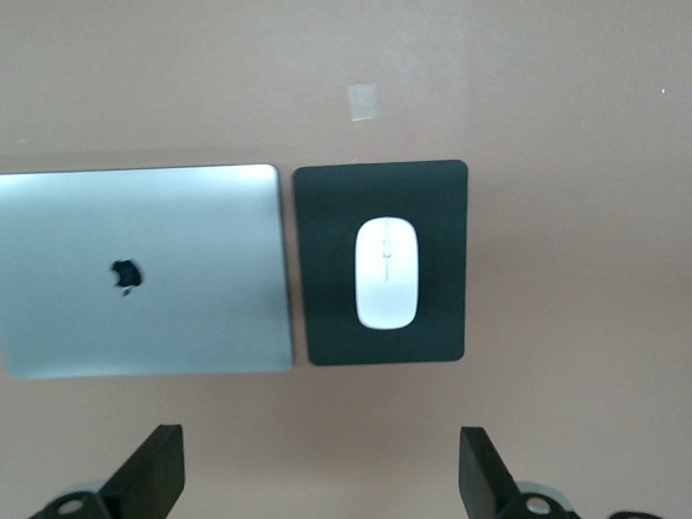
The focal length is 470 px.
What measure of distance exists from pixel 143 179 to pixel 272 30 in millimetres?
177

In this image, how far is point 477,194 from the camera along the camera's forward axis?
1.434 ft

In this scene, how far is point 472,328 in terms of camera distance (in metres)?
0.477

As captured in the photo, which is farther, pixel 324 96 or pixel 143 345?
pixel 143 345

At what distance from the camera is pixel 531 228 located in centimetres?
44.5

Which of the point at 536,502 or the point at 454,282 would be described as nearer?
the point at 536,502

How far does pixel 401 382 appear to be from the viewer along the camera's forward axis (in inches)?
19.59

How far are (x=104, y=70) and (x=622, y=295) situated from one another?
532 millimetres

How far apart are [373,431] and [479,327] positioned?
0.165 meters

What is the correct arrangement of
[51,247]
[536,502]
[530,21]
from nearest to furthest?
[536,502]
[530,21]
[51,247]

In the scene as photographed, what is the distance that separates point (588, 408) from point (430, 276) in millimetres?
236

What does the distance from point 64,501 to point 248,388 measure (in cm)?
40.5

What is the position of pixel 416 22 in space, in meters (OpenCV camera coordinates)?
(0.060, -0.201, 0.395)

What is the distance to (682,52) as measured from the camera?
0.397 metres

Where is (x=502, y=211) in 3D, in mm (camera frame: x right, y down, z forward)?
(148, -46, 441)

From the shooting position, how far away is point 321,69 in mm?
408

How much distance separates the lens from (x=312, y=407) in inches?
20.01

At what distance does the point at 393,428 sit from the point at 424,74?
0.364 m

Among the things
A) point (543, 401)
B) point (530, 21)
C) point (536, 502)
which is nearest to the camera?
point (536, 502)

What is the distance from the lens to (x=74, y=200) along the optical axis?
0.439 metres

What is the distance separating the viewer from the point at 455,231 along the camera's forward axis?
44.7 centimetres

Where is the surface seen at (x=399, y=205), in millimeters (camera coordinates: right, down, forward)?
(51, -51, 440)

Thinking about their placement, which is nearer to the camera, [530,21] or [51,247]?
[530,21]
